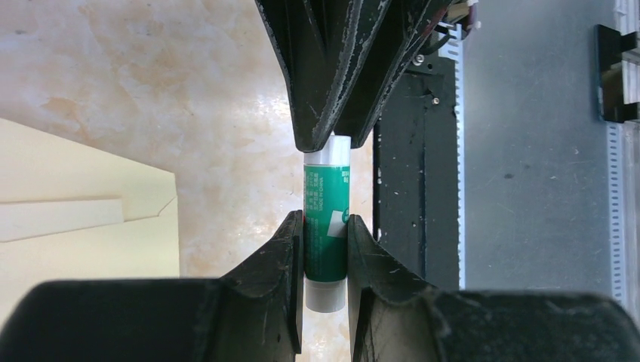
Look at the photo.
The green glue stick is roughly 1.7 cm across.
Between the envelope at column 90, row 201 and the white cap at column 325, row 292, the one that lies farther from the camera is the envelope.
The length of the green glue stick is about 7.1 cm.
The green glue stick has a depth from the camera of 12.8 cm.
